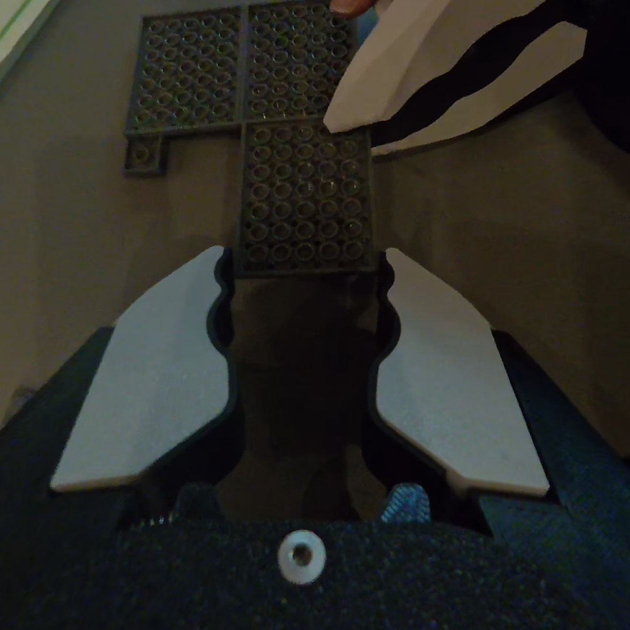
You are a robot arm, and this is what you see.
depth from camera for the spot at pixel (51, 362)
144 millimeters
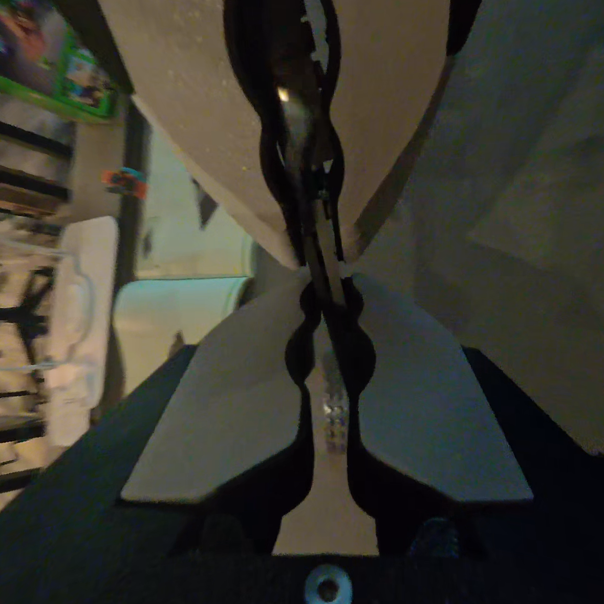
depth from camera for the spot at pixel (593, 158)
183 millimeters
